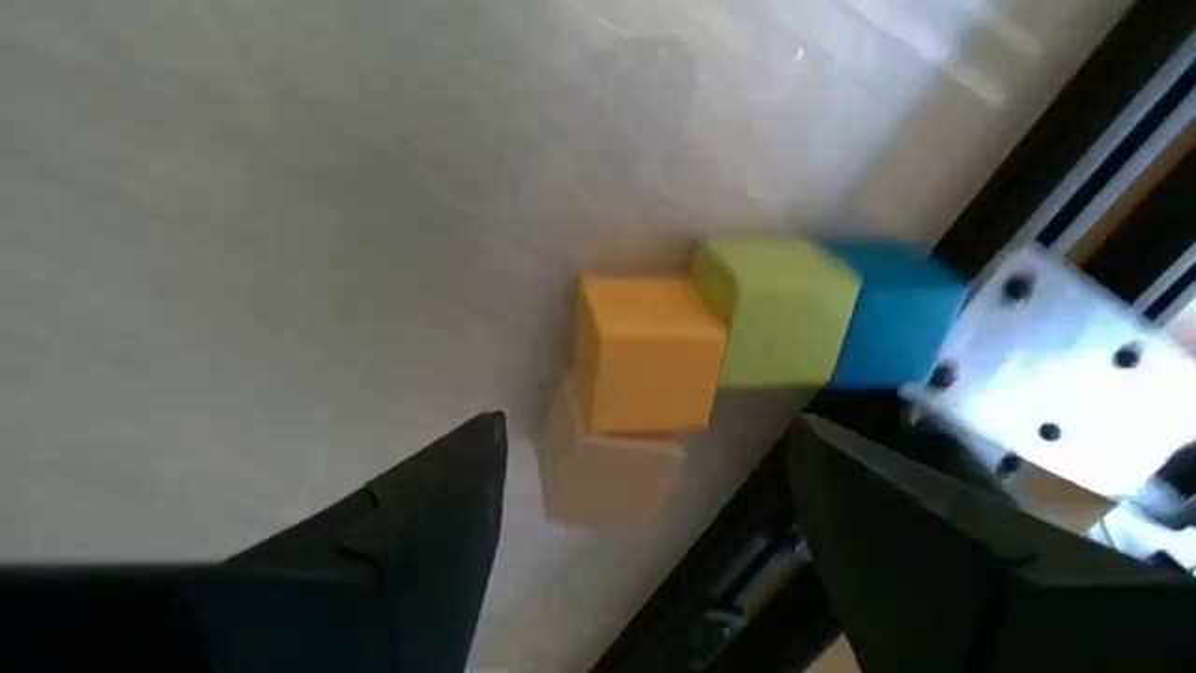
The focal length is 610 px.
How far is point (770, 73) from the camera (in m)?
0.14
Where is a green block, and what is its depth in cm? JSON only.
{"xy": [778, 288], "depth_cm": 13.7}
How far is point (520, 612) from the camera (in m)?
0.23
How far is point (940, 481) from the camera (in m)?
0.08
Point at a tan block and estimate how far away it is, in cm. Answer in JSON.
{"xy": [608, 475], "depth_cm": 15.7}
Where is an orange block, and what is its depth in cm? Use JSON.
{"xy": [649, 346], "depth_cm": 13.6}
